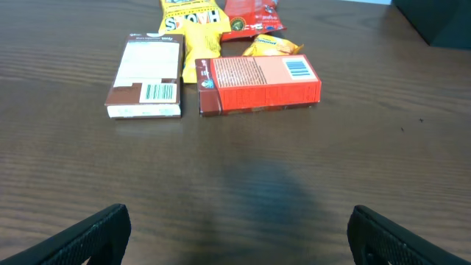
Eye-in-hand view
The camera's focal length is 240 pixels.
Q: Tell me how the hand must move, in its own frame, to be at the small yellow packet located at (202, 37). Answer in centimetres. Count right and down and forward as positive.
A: -4.9, -4.6, 28.0
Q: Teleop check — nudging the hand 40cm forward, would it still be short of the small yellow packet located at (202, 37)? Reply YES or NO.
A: NO
